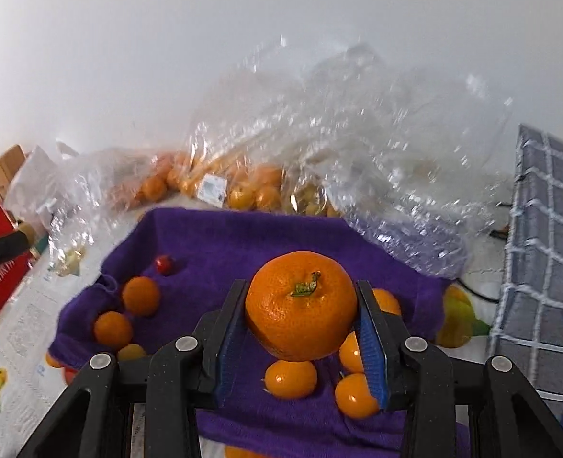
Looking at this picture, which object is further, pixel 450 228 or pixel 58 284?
pixel 58 284

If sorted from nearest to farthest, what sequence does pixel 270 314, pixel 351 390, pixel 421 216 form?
pixel 270 314 < pixel 351 390 < pixel 421 216

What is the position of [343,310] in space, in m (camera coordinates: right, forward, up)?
(0.021, 0.096, -0.028)

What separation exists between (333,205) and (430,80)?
0.22 metres

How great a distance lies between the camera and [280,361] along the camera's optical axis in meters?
0.19

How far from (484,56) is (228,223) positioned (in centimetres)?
39.9

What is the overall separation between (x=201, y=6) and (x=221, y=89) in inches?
5.77

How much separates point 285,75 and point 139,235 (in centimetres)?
28.0

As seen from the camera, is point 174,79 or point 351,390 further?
point 174,79

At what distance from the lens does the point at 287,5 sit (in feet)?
1.02

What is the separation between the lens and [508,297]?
186mm

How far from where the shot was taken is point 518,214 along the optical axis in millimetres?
223

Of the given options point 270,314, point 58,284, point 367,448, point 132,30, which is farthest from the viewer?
point 132,30

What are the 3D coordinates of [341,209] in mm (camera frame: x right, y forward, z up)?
(61, 297, 20)

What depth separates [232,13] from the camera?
333mm

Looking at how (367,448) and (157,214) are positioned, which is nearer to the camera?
(367,448)

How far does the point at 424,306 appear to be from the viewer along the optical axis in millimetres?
199

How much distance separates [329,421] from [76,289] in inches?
13.58

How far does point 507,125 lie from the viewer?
12.54 inches

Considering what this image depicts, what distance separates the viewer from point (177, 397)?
59 mm

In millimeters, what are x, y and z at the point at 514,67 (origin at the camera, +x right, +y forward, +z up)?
(316, 262, 218)

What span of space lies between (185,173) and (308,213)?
0.704 ft

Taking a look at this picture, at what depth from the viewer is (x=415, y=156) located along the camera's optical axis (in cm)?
25.4
